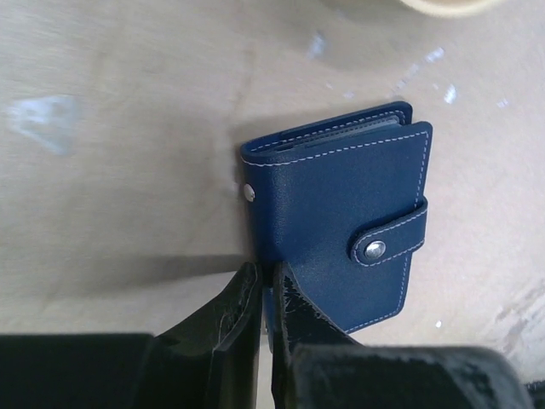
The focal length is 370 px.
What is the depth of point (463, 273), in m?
0.235
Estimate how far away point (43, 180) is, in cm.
10.6
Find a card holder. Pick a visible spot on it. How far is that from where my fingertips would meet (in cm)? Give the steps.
Where the fingertips would meet: at (268, 270), depth ≈ 14.8 cm
Card holder: at (335, 172), depth ≈ 13.6 cm
Forward = object depth - fingertip depth = 13.6 - 14.8 = -1.2 cm
Right of the fingertips ≈ 2.6 cm
Down from the fingertips ≈ -3.8 cm
Distance = sqrt(forward^2 + right^2 + down^2) = sqrt((-1.2)^2 + 2.6^2 + (-3.8)^2) = 4.8 cm
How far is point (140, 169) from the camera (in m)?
0.117
